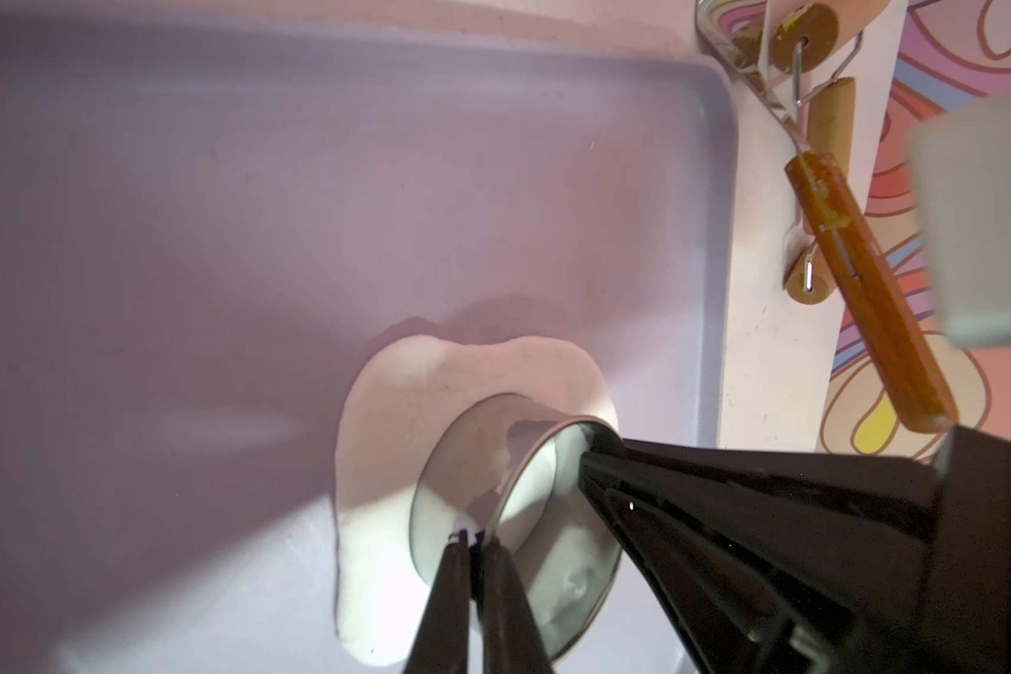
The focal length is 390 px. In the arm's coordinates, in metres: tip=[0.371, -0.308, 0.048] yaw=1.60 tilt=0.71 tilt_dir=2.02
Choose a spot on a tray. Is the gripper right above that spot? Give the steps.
Tray: pixel (152, 244)
Going straight down, the gripper lands at: (405, 502)
Gap right in the picture ≈ -0.052 m
Gap up in the picture ≈ 0.072 m
Picture right, in the arm's axes = (cos(yaw), sin(yaw)) = (cos(1.60), sin(1.60)) = (-0.029, 1.000)
Picture up, in the arm's axes = (-sin(yaw), cos(yaw)) = (-1.000, -0.029)
Move = gap right * picture right + gap up * picture up = -0.052 * (-0.029, 1.000) + 0.072 * (-1.000, -0.029) = (-0.070, -0.054) m
Goal = tip + move = (0.371, -0.308) + (-0.070, -0.054) = (0.301, -0.362) m
Distance to move = sqrt((-0.070)^2 + (-0.054)^2) = 0.088 m
Lined up (within 0.02 m)? 0.088 >= 0.02, so no
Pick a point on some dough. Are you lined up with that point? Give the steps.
Dough: pixel (395, 414)
Going straight down, the gripper lands at: (405, 502)
Gap right in the picture ≈ -0.003 m
Gap up in the picture ≈ 0.028 m
Picture right, in the arm's axes = (cos(yaw), sin(yaw)) = (cos(1.60), sin(1.60)) = (-0.029, 1.000)
Picture up, in the arm's axes = (-sin(yaw), cos(yaw)) = (-1.000, -0.029)
Move = gap right * picture right + gap up * picture up = -0.003 * (-0.029, 1.000) + 0.028 * (-1.000, -0.029) = (-0.028, -0.004) m
Goal = tip + move = (0.371, -0.308) + (-0.028, -0.004) = (0.343, -0.312) m
Distance to move = sqrt((-0.028)^2 + (-0.004)^2) = 0.028 m
Lined up (within 0.02 m)? 0.028 >= 0.02, so no
